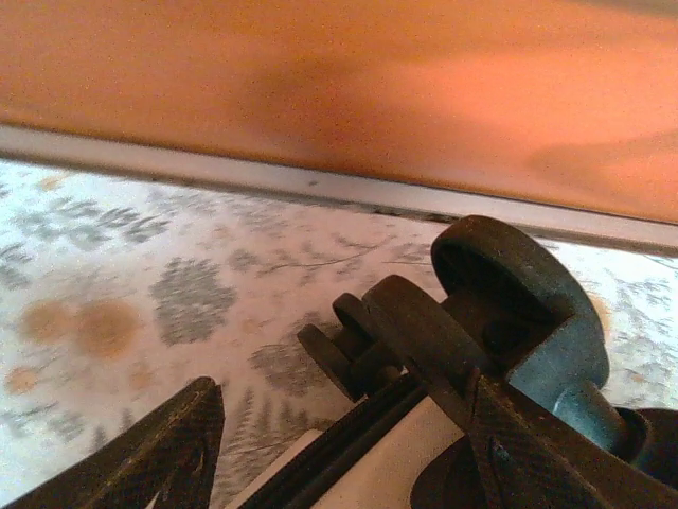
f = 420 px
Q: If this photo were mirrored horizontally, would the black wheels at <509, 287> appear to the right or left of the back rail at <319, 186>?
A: Left
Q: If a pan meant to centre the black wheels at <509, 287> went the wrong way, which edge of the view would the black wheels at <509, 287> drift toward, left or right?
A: Right
